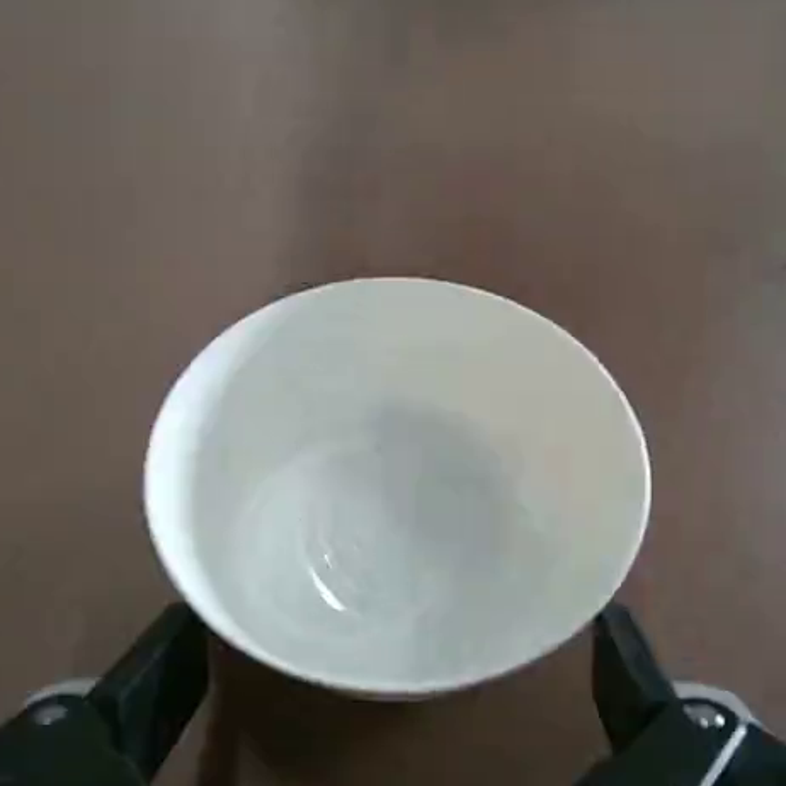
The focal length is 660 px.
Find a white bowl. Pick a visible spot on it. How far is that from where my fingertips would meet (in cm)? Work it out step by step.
Where the fingertips would meet: pixel (403, 614), depth ≈ 15.6 cm
White bowl: pixel (398, 477), depth ≈ 18.2 cm
Ahead = object depth − fingertip depth = 18.2 − 15.6 = 2.6 cm
Right of the fingertips ≈ -0.3 cm
Down from the fingertips ≈ -3.0 cm
Straight-line distance = √(ahead² + right² + down²) = √(2.6² + (-0.3)² + (-3.0)²) = 4.0 cm
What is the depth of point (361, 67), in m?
0.381
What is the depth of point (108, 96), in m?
0.338
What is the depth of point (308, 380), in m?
0.173
